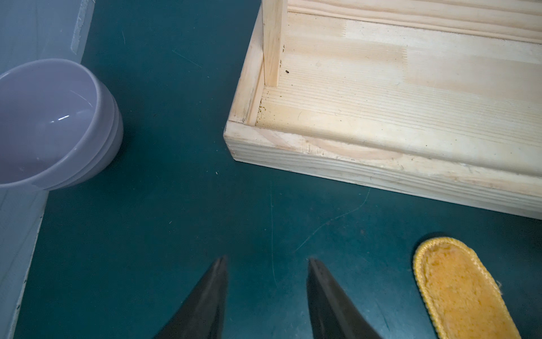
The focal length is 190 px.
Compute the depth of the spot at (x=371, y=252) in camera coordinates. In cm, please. 17.8 centimeters
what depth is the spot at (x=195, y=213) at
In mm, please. 191 millimeters
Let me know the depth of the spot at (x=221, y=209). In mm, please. 192 millimeters
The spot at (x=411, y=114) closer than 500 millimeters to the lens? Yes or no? Yes
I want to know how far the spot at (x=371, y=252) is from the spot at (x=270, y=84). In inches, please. 7.8 inches
